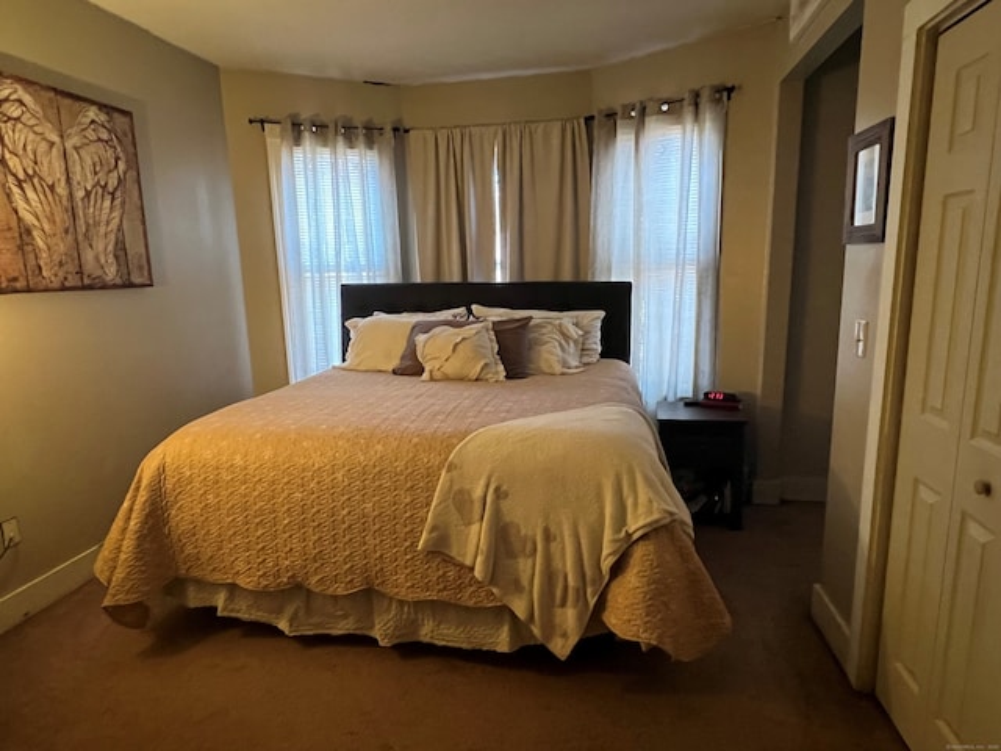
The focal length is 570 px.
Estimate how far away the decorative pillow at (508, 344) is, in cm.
308.6
